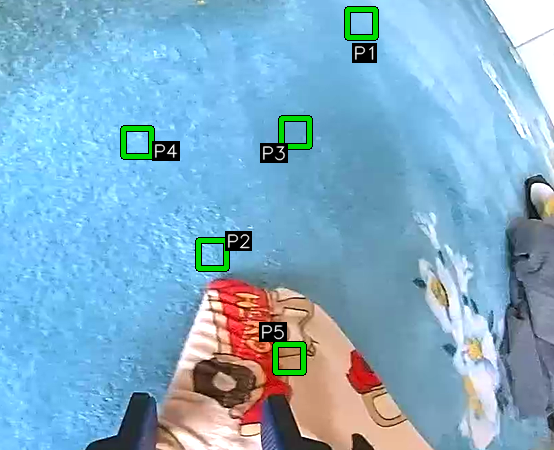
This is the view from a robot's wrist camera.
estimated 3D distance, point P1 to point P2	29.7 centimetres
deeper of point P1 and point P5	point P1
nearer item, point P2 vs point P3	point P2
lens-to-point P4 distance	16.2 centimetres
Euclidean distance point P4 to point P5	10.4 centimetres
